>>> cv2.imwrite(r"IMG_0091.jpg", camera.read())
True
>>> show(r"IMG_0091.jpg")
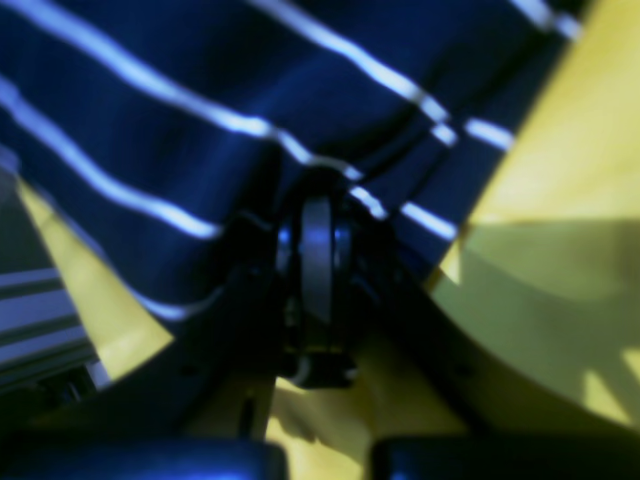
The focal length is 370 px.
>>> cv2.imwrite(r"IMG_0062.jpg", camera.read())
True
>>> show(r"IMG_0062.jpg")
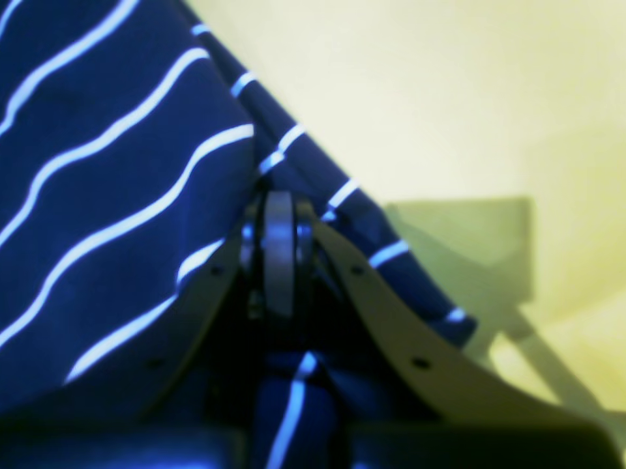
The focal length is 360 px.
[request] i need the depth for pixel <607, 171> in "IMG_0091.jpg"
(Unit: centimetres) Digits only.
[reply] 8.8
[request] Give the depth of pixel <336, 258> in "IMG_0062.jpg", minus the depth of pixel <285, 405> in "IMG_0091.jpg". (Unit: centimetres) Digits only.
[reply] -4.5
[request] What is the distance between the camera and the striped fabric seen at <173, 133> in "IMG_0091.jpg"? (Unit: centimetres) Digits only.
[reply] 11.6
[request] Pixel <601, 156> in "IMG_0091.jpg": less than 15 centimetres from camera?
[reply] yep
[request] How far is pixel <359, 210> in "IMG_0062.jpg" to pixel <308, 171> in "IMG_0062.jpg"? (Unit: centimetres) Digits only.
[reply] 2.3
